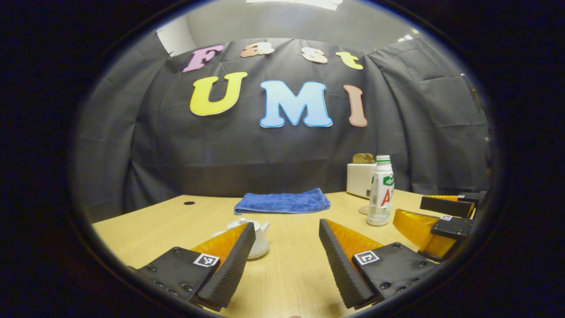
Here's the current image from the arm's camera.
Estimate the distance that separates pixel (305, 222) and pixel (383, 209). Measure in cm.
22.7
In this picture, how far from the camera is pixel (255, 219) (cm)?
41.5
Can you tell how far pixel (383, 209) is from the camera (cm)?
26.0
